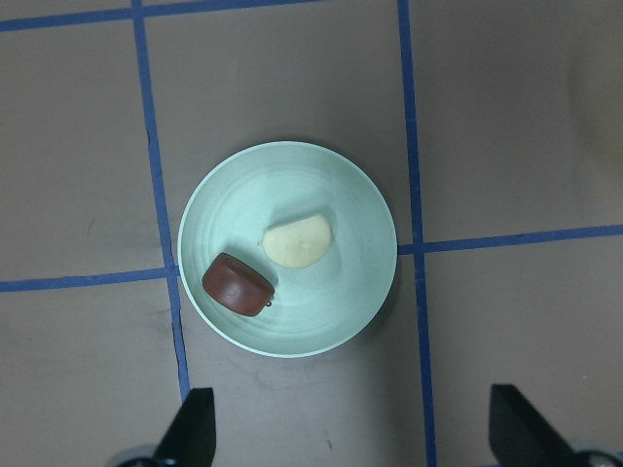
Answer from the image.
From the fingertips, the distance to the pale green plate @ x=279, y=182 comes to twenty-nine centimetres.
